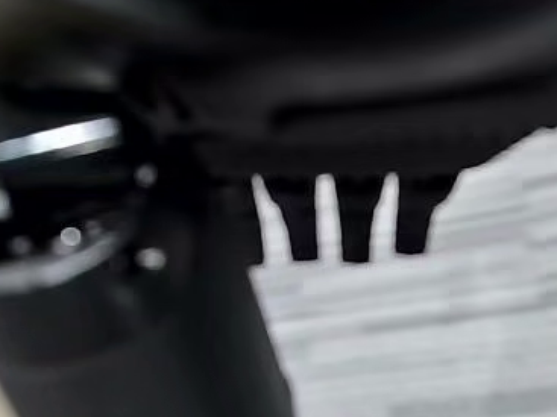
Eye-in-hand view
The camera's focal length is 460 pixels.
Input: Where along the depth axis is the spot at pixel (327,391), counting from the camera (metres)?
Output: 0.701 metres, roughly.
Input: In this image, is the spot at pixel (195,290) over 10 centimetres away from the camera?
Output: no
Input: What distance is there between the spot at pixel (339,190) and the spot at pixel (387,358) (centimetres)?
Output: They're about 63.4 centimetres apart.
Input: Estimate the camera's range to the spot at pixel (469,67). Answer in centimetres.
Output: Maybe 5.1 centimetres.
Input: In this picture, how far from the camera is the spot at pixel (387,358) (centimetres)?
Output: Close to 68.6 centimetres.
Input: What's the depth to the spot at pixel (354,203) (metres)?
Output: I'd estimate 0.125 metres.
